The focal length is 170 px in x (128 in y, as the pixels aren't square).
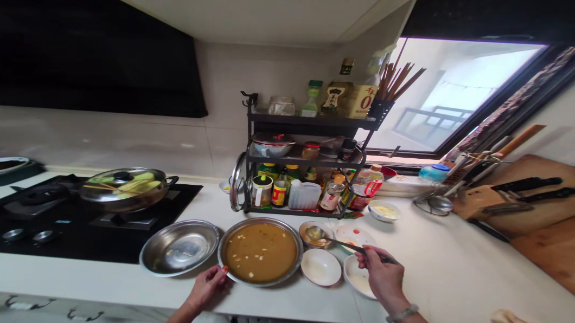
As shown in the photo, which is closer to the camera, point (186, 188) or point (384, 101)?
point (384, 101)

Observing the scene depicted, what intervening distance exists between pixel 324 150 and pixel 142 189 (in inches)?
30.17

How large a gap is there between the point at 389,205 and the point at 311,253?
47.7 cm

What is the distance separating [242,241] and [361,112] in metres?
0.67

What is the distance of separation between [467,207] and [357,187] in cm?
51.4

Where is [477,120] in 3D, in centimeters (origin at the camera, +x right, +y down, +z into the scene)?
(100.3, -28.6, 98.9)

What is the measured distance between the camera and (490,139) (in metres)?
0.93

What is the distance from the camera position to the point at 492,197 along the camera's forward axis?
2.413 feet

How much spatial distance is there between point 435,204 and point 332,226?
0.48 m

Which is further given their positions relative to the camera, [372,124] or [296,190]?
[296,190]

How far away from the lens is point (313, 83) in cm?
52.2

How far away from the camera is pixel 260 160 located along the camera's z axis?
62.4 centimetres

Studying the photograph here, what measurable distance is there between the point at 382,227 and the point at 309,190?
1.182ft

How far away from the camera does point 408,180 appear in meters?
0.96

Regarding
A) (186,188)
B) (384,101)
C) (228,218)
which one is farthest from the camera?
(186,188)

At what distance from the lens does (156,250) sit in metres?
0.46

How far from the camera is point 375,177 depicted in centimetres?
77.1

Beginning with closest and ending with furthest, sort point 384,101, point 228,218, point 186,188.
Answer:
point 384,101
point 228,218
point 186,188

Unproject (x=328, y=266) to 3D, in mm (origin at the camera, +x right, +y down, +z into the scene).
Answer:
(119, 413, 492)

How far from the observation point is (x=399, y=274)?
0.34 metres

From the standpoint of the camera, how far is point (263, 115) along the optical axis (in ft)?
1.99

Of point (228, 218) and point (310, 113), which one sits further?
point (228, 218)

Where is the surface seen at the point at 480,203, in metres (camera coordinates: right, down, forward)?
(0.799, 0.235, 0.757)
